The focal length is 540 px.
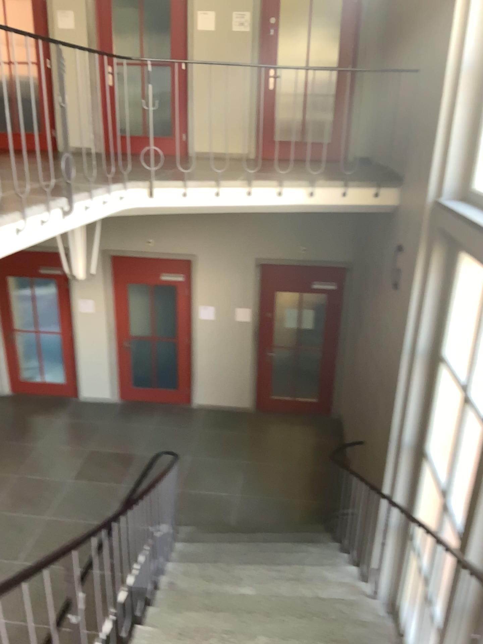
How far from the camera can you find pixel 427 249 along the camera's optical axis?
4102 millimetres

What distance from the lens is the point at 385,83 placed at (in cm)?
450

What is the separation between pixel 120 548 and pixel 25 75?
253 centimetres

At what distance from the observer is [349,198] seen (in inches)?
188

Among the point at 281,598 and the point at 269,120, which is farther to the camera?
the point at 269,120

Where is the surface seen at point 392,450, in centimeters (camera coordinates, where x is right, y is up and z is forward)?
(130, -113, 471)

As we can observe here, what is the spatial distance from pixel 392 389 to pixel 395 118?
2.27 m

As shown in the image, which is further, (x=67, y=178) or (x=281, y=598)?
(x=281, y=598)

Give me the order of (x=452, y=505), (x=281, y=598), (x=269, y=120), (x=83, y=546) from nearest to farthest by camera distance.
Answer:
(x=83, y=546)
(x=452, y=505)
(x=281, y=598)
(x=269, y=120)

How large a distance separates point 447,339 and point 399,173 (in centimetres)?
147

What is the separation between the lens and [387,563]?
4.16 meters

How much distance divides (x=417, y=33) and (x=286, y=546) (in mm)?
4422

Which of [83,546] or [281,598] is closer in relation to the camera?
[83,546]

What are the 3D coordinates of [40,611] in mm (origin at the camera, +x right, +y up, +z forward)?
(-721, -1037, 1934)

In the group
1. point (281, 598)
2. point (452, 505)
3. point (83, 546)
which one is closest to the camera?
point (83, 546)

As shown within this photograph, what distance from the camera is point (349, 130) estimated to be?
471 cm

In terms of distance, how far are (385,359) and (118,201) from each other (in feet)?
8.84

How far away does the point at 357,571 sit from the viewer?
441 cm

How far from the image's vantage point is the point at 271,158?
462 centimetres

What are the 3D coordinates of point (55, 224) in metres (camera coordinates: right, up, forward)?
(-1.17, 0.60, 3.40)

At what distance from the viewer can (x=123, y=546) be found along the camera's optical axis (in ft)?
9.75

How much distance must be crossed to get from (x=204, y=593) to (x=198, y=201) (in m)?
3.03

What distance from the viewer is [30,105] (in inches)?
112
